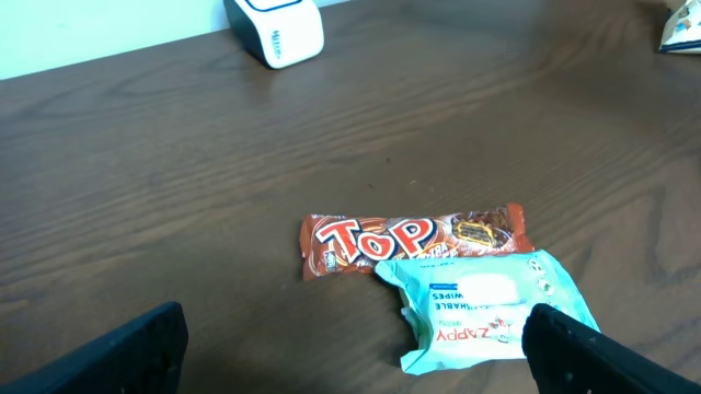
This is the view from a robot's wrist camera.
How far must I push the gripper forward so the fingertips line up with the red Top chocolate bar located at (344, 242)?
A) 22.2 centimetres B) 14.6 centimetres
B
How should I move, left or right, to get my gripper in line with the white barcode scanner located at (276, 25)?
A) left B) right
A
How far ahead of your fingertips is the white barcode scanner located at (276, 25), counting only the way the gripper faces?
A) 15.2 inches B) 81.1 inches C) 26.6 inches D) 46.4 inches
A
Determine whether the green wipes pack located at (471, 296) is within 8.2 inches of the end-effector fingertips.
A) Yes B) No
A
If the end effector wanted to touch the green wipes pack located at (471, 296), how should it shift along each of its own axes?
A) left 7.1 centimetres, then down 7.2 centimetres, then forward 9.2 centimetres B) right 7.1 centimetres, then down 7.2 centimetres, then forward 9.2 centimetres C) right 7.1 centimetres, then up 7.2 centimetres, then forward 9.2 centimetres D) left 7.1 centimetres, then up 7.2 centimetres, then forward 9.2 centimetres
B
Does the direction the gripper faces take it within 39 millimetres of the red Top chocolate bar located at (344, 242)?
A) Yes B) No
B
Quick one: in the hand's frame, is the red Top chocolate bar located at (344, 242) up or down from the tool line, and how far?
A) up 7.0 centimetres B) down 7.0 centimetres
B
